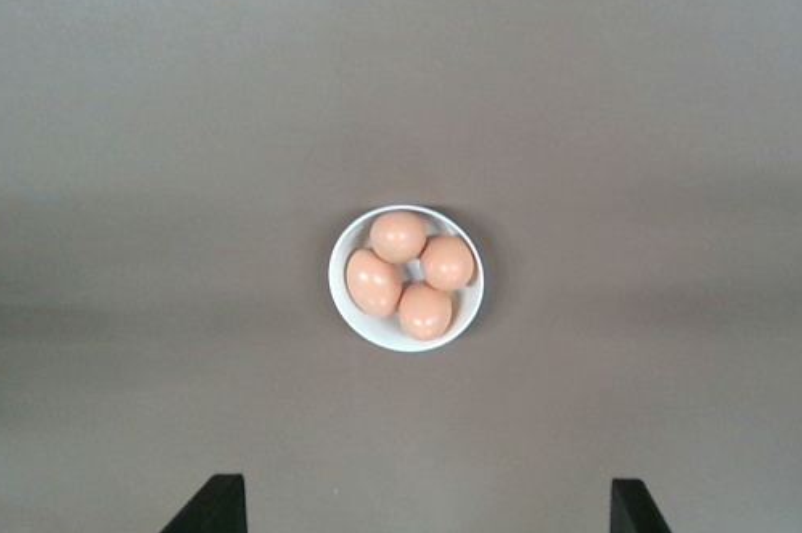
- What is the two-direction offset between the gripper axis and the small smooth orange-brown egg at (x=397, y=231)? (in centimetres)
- Left: 4.3 centimeters; up: 5.0 centimeters
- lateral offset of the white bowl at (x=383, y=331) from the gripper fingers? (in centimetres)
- Left: 6.0 centimeters
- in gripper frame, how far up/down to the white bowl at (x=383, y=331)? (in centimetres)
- Down: 3.3 centimeters
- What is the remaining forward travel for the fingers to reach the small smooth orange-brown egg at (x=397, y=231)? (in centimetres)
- 30.4 centimeters
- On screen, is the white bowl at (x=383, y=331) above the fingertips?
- Yes
